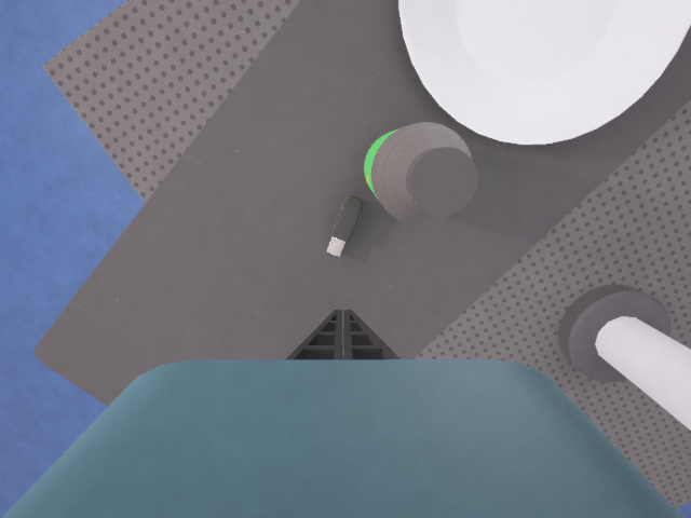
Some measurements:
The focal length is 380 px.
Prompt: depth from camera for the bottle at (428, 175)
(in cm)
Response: 17.0 cm

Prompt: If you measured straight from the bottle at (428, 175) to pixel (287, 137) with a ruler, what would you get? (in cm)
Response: 17.5 cm

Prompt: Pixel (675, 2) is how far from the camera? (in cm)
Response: 26.9 cm

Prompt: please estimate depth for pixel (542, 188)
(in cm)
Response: 32.3 cm

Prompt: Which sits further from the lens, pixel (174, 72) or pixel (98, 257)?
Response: pixel (98, 257)

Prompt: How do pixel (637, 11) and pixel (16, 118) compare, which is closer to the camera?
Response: pixel (637, 11)

